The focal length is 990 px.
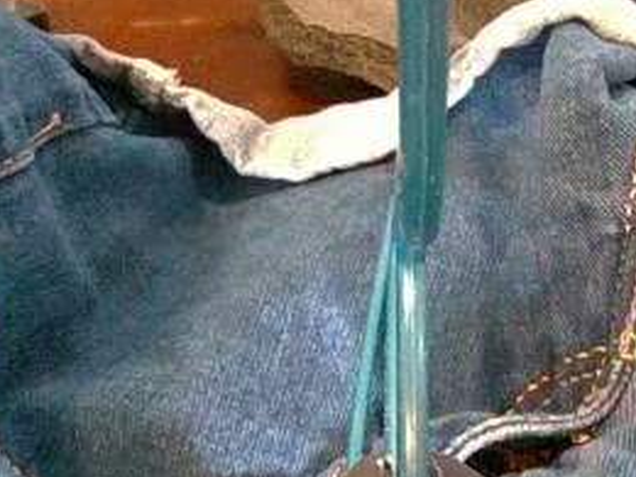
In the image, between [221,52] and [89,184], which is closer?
[89,184]

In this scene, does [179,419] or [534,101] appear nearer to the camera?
[179,419]

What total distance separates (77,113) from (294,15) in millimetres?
278

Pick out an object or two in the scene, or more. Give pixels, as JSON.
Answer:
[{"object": "thin blue hanger rod", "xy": [407, 152]}]

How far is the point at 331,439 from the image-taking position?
17.6 cm

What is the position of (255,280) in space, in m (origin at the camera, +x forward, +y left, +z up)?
(0.216, 0.013, -0.009)

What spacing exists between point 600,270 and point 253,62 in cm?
33.6

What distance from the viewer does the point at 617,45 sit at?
22.4 centimetres

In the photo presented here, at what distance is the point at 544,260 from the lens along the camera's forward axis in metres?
0.187

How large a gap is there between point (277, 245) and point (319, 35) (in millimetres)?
258

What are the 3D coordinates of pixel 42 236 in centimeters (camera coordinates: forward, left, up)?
(20.0, 5.5, 0.0)

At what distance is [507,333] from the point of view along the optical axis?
0.179m

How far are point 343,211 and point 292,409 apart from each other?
6.6cm

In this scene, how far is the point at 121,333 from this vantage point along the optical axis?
20.8 cm

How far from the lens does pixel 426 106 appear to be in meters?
0.095

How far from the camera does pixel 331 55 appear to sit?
45.8 cm

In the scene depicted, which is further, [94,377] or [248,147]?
[248,147]

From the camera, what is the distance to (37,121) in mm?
216
